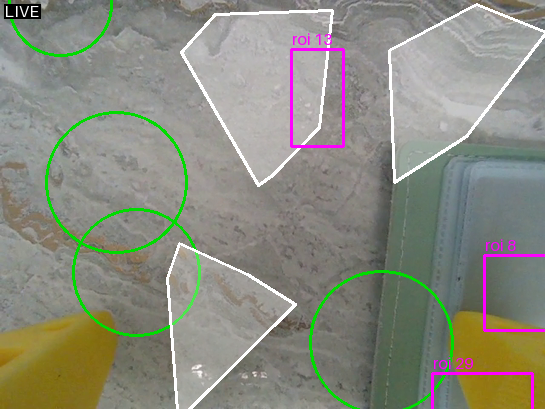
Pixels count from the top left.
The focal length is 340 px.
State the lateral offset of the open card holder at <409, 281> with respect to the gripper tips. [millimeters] right 36
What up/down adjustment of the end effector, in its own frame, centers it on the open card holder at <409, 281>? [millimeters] up 12
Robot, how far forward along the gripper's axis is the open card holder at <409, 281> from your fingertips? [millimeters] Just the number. 6
